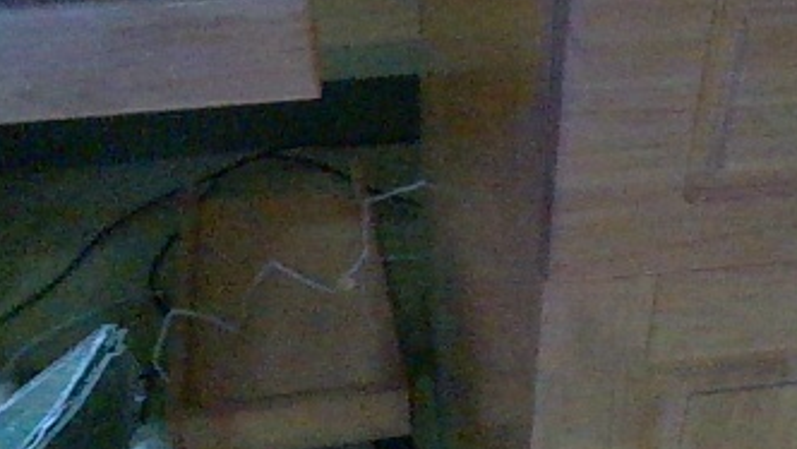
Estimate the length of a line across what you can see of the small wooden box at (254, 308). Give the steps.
True span ≈ 24.8 cm
Edges: (166, 322), (386, 289)
Span in pixels = √((386 - 166)² + (322 - 289)²) = 222 px
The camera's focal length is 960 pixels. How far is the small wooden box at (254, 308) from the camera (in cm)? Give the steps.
Distance = focal length × true span / span in pixels = 960 × 24.8 / 222 = 107.2 cm
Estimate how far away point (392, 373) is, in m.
0.988
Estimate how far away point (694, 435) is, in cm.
54.2
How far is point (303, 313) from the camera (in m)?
1.067
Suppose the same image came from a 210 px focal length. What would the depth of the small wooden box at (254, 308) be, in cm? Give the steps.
Distance = focal length × true span / span in pixels = 210 × 24.8 / 222 = 23.5 cm
